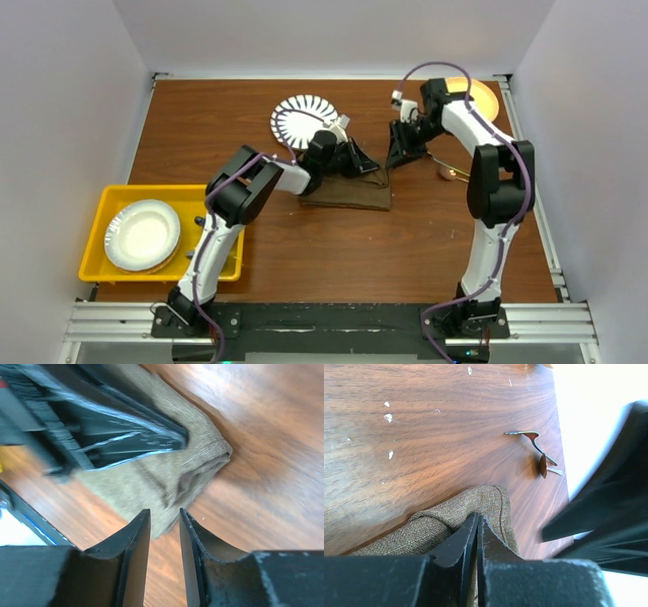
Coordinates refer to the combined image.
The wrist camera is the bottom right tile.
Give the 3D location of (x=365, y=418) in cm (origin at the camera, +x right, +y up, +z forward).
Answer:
(-5.9, 3.3, 9.3)

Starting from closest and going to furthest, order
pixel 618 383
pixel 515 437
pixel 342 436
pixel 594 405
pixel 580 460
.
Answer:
pixel 342 436, pixel 515 437, pixel 618 383, pixel 594 405, pixel 580 460

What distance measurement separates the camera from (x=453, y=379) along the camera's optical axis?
0.15 m

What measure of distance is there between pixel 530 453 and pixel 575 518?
0.486 ft

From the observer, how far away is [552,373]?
432 mm

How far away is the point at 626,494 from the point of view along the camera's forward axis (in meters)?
0.14

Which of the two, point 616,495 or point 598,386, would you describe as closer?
point 616,495

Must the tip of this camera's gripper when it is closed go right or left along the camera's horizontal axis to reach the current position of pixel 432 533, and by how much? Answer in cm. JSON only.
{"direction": "left", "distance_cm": 2.3}

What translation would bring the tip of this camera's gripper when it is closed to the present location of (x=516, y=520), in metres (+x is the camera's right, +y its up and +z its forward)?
(0.040, -0.015, 0.084)

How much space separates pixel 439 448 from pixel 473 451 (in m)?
0.04

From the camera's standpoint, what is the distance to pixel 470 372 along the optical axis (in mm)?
166

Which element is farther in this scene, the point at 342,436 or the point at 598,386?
the point at 598,386

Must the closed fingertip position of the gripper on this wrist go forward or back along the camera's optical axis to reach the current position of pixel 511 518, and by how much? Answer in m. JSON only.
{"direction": "forward", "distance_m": 0.075}

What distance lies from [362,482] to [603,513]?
0.16m

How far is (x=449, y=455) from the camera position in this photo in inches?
5.53

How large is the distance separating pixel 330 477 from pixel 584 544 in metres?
0.14

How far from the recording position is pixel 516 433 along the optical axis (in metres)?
0.24

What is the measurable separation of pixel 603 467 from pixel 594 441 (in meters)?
0.40

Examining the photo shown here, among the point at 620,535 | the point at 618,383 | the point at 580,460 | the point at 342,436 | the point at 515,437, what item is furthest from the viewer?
the point at 580,460

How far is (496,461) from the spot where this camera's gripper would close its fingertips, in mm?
72

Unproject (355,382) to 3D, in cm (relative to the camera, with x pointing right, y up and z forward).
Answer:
(-6.1, 4.8, 8.9)

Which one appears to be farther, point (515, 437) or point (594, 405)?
point (594, 405)

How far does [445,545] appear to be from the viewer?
8.9cm

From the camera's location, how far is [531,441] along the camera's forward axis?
26.9 centimetres

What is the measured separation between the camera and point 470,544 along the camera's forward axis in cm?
9.1

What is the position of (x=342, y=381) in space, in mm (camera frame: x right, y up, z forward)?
(-64, 46, 85)

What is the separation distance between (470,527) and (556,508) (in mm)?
328
